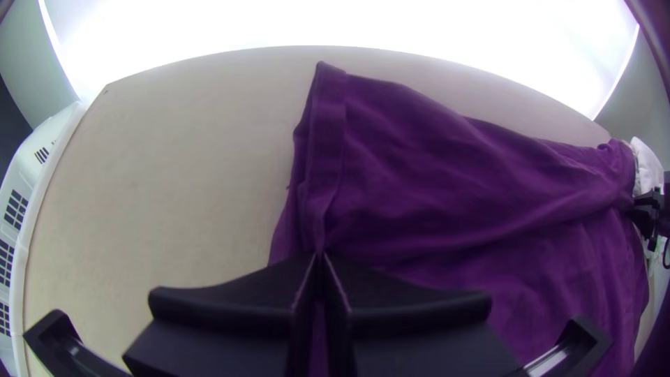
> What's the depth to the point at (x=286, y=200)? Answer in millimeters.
Roughly 127 millimeters
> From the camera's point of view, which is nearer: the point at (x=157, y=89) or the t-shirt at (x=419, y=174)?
The t-shirt at (x=419, y=174)
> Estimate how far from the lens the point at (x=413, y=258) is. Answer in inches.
Roughly 4.7 inches
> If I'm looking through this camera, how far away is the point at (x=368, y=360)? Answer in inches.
Roughly 1.3 inches
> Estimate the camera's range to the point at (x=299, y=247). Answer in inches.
Roughly 4.7 inches
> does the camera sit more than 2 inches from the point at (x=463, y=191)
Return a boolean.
True
